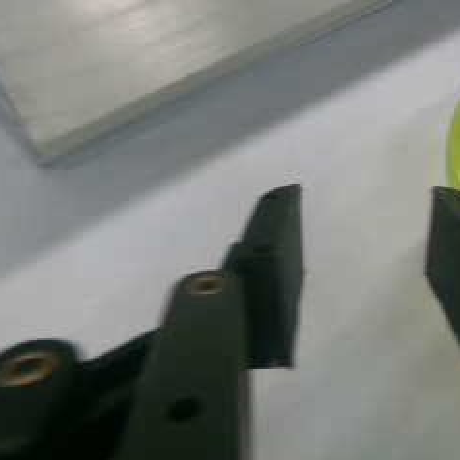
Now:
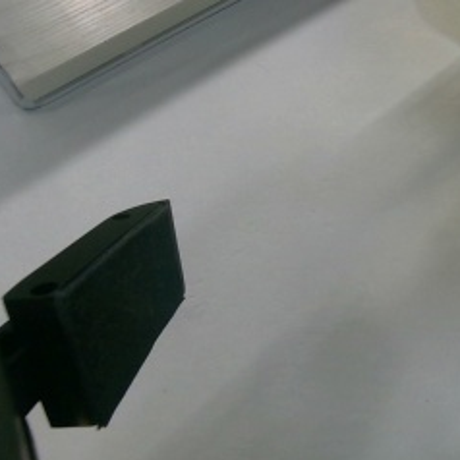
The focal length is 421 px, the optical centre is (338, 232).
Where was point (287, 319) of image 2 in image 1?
[299, 444]
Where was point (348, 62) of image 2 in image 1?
[379, 146]
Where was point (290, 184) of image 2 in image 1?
[312, 284]
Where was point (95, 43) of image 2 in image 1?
[121, 103]
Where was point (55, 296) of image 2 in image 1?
on the gripper
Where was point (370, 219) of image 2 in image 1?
[391, 334]
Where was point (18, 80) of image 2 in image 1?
[36, 139]
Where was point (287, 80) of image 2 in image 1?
[315, 160]
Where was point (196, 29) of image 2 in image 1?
[224, 90]
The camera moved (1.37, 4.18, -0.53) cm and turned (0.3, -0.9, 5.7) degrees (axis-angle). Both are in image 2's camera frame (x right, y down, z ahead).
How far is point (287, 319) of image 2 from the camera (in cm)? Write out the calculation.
Same point in image 1: (299, 444)
Lens distortion: small
Without the rotation = (299, 444) rotated by (-0.3, 0.9, -5.7) degrees = (327, 449)
Shift in y = 449 − 319 = 130 px
Pixels from centre = 449 − 232 = 217 px
Depth = (focal length × move down − pixels from centre × move ahead) / shift = (421 × 4.18 − 217 × (-0.53)) / 130 = (1759.78 − (-115.01)) / 130 = 1874.79 / 130 = 14.4 cm
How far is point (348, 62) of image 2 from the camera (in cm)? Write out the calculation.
Same point in image 1: (379, 146)
Lens distortion: small
Without the rotation = (379, 146) rotated by (-0.3, 0.9, -5.7) degrees = (377, 144)
Shift in y = 144 − 62 = 82 px
Pixels from centre = 144 − 232 = -88 px
Depth = (focal length × move down − pixels from centre × move ahead) / shift = (421 × 4.18 − (-88) × (-0.53)) / 82 = (1759.78 − 46.64) / 82 = 1713.14 / 82 = 20.9 cm
